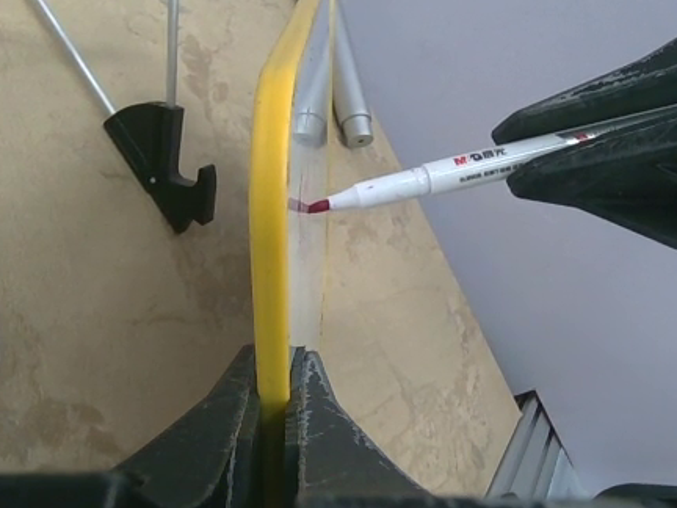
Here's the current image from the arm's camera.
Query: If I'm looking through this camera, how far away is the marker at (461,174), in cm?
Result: 17.8 centimetres
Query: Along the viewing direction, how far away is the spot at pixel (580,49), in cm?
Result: 61.5 centimetres
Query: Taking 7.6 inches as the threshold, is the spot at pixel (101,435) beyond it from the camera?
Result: yes
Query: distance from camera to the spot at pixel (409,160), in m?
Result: 0.705 metres
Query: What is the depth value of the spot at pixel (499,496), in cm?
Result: 51.8 centimetres
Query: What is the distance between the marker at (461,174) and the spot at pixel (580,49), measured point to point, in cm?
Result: 51.5 centimetres
